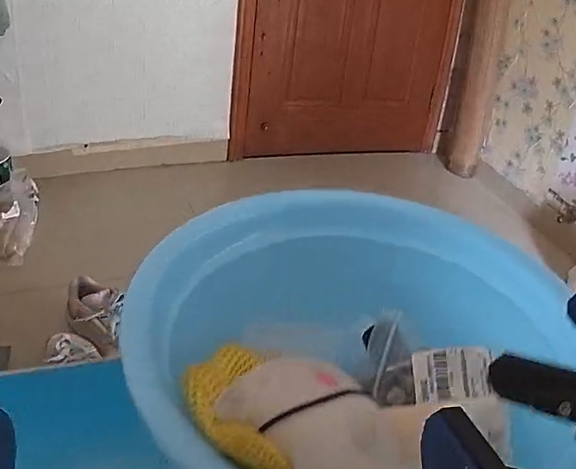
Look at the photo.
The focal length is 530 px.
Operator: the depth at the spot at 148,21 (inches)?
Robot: roughly 57.9 in
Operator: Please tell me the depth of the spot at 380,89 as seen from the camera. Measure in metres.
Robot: roughly 1.918 m
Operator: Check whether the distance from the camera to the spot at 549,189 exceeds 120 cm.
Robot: yes
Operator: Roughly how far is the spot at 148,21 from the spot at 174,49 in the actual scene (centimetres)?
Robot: roughly 12.7 cm
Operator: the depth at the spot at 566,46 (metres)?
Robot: roughly 1.543 m
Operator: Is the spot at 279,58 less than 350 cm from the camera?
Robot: yes
